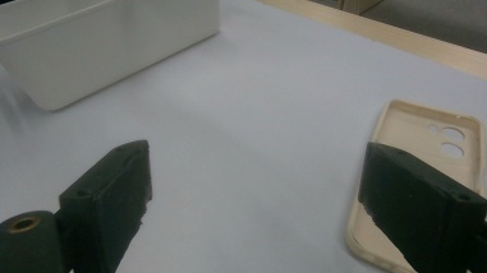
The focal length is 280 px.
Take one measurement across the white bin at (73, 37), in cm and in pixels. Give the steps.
Physical size ≈ 25.7 cm
Opposite edges: (2, 64), (218, 0)
Size in pixels = √((218 - 2)² + (64 - 0)²) = 225 px
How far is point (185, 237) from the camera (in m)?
0.21
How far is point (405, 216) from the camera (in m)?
0.07
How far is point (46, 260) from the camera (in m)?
0.05
